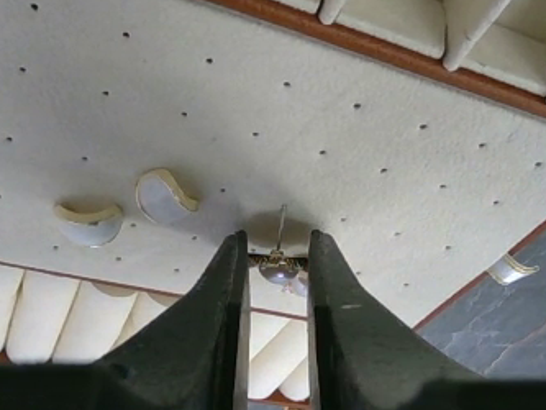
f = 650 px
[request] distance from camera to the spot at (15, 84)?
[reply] 11 centimeters
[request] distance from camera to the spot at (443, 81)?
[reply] 12 centimeters
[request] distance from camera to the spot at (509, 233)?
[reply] 15 centimeters
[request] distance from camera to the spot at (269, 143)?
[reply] 13 centimeters
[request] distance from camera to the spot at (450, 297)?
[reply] 18 centimeters
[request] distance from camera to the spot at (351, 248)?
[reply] 16 centimeters
